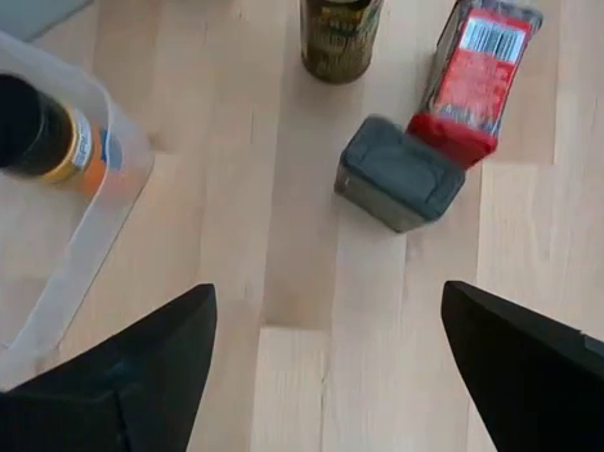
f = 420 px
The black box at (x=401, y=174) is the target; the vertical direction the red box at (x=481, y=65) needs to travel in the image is down.
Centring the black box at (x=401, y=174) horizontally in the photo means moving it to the left.
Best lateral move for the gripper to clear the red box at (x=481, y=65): left.
